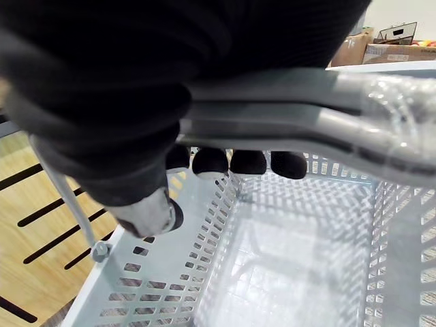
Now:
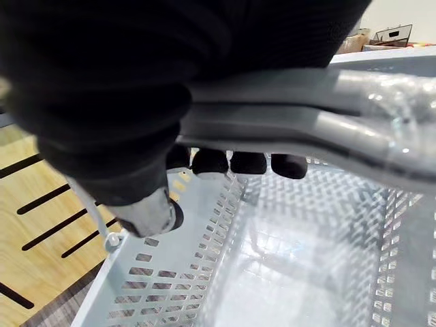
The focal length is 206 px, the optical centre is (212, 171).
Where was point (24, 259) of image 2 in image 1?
[26, 273]
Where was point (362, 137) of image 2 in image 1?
moved
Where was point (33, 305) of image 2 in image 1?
[36, 319]
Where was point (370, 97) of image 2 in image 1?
moved
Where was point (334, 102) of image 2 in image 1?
on the gripper
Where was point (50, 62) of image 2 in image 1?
on the gripper
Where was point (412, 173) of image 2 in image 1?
on the gripper
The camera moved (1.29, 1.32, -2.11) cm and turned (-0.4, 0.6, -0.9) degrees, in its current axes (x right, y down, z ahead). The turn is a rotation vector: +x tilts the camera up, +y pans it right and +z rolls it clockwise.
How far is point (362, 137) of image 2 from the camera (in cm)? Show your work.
Match in image 1: it moved, so can't triangulate
Estimated depth ≈ 6.4 cm
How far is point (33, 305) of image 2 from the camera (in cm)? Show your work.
Match in image 1: (36, 319)
Lens distortion: too large to triangulate
Estimated depth ≈ 55.6 cm
